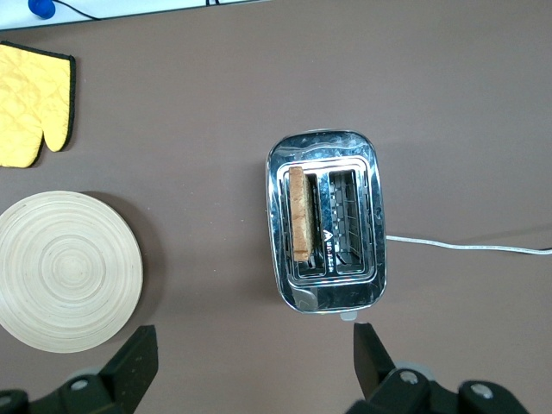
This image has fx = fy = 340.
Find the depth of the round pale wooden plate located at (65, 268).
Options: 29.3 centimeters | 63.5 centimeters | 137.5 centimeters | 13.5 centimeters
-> 63.5 centimeters
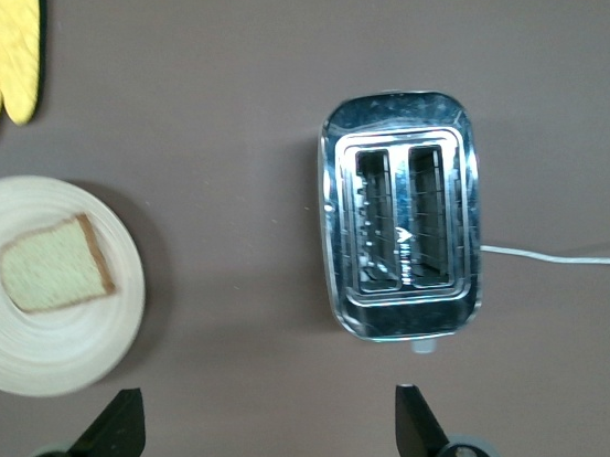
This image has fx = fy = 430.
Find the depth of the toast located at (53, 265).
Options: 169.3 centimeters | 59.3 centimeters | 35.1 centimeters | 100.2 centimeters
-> 59.3 centimeters
